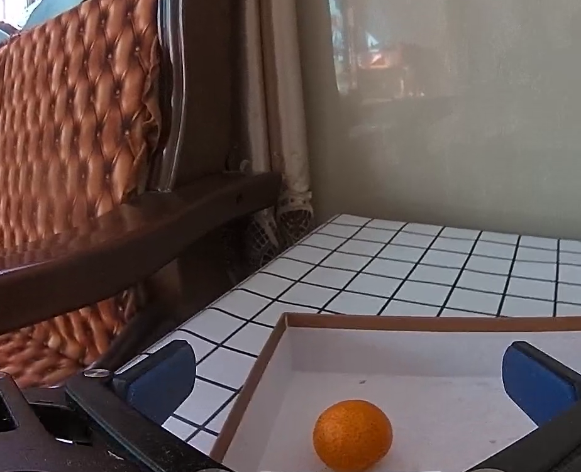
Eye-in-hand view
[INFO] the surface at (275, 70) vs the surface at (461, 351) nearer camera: the surface at (461, 351)
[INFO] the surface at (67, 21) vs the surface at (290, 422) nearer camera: the surface at (290, 422)
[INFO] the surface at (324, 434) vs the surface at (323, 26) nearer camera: the surface at (324, 434)
